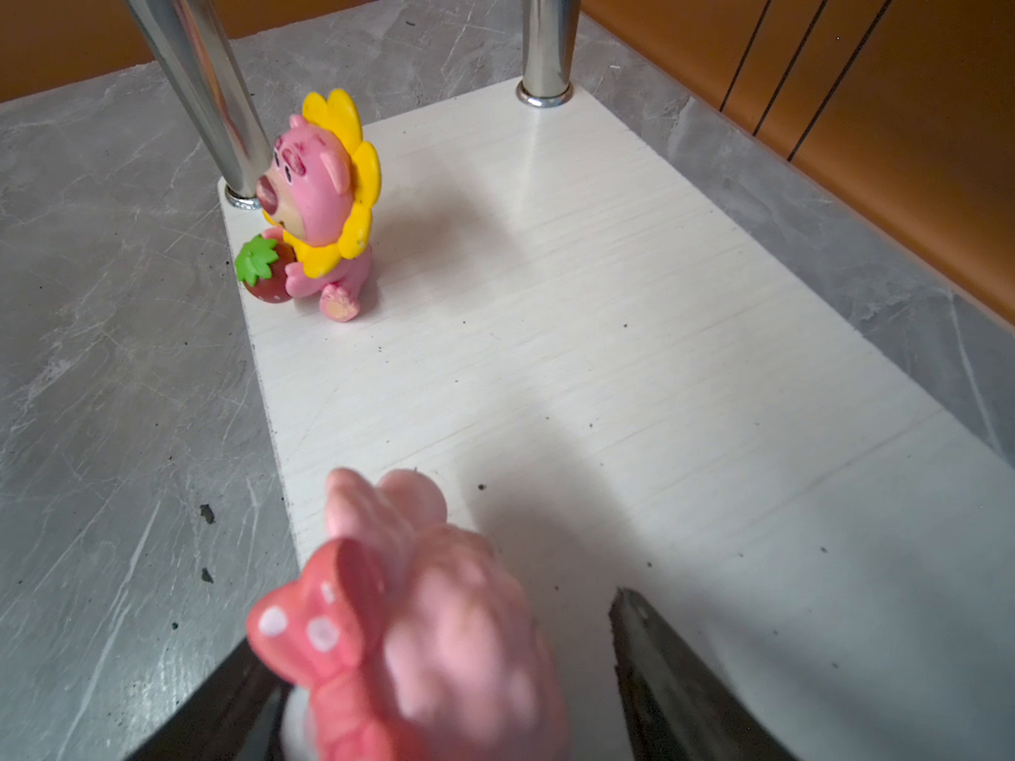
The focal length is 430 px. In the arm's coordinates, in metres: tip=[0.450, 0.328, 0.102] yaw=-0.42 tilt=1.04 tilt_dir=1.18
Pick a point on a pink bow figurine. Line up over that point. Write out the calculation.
Pink bow figurine: at (445, 614)
Where the gripper would land: (455, 612)
Error right in the picture ≈ 0.000 m
Error up in the picture ≈ -0.003 m
Picture right, in the arm's axes = (cos(yaw), sin(yaw)) = (cos(-0.42), sin(-0.42)) = (0.913, -0.408)
Picture up, in the arm's axes = (-sin(yaw), cos(yaw)) = (0.408, 0.913)
Move = error right * picture right + error up * picture up = 0.000 * (0.913, -0.408) + (-0.003) * (0.408, 0.913) = (-0.001, -0.003) m
Goal = tip + move = (0.450, 0.328) + (-0.001, -0.003) = (0.449, 0.325) m
Length of the move = sqrt((-0.001)^2 + (-0.003)^2) = 0.003 m
Lined up before the move (within 0.02 m)? 0.003 < 0.02, so yes
